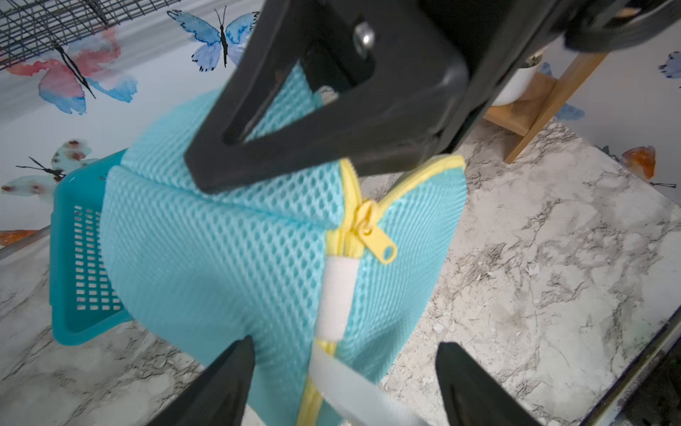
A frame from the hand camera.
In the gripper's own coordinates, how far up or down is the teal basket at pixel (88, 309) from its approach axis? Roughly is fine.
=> It's 16 centimeters down in the gripper's frame.
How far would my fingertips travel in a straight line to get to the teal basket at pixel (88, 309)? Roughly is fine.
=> The teal basket is 41 centimeters away.
